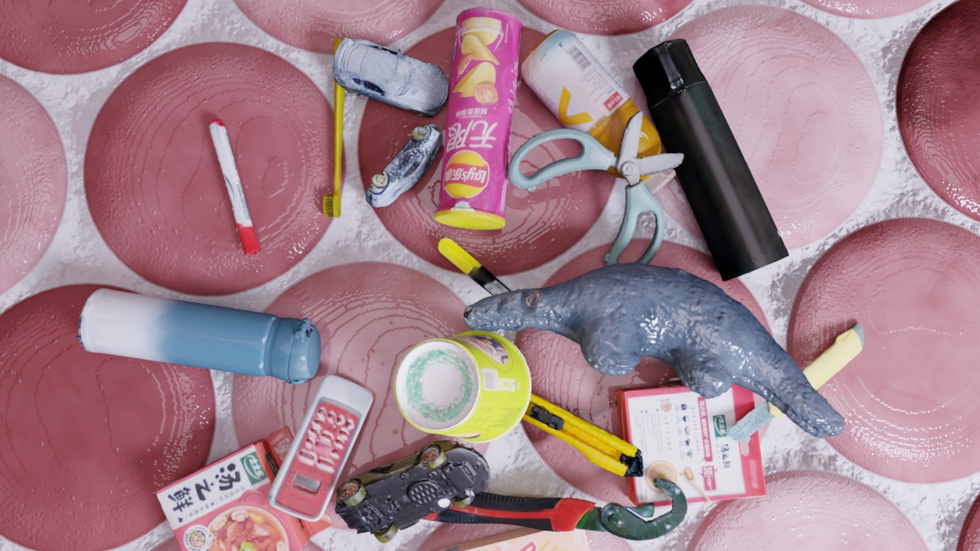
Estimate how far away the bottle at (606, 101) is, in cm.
71.3
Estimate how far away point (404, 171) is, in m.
0.70
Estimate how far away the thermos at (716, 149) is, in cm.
70.2
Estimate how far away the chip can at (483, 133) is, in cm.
71.0
